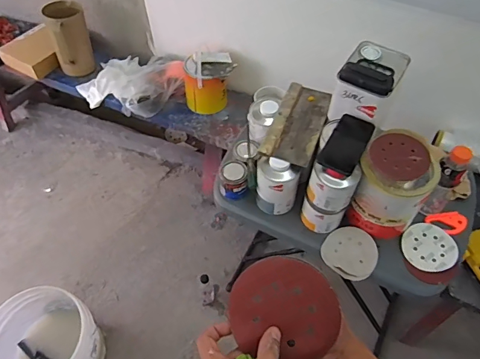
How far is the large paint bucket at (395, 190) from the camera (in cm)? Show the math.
Edge pixels: (418, 134), (363, 230)
True size: about 25.1 cm
Size in the image = sqrt((418 - 363)^2 + (230 - 134)^2) = 111 px
Focal length: about 410 px
Distance = focal length * true size / size in the image = 410 * 25.1 / 111 = 92.7 cm
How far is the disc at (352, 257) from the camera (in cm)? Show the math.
Edge pixels: (320, 253), (378, 253)
True size: about 13.5 cm
Size in the image = 378 - 320 = 58 px
Distance = focal length * true size / size in the image = 410 * 13.5 / 58 = 95.4 cm
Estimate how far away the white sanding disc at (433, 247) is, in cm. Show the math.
Edge pixels: (400, 246), (458, 246)
True size: about 13.4 cm
Size in the image = 458 - 400 = 58 px
Distance = focal length * true size / size in the image = 410 * 13.4 / 58 = 94.7 cm
